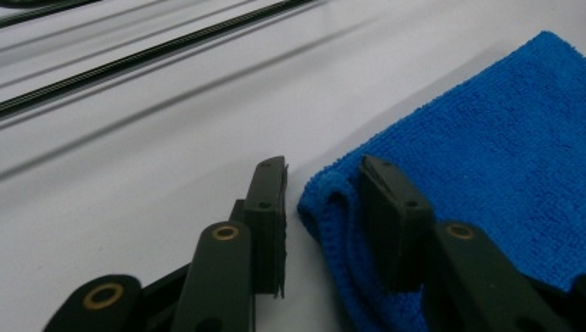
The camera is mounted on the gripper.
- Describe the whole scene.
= A black gripper with two open jaws reaches in from the bottom of the view, close to the folded edge of a blue cloth. The cloth lies on a plain white surface. Dark, thin bars run across the upper left corner.
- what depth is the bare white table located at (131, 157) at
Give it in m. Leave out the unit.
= 0.110
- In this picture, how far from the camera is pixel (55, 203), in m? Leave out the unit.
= 0.100
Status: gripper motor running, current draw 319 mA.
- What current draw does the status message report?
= The status message reports a current draw of 319 mA.
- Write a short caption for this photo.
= Gripper at a cloth's edge
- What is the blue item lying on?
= A white surface
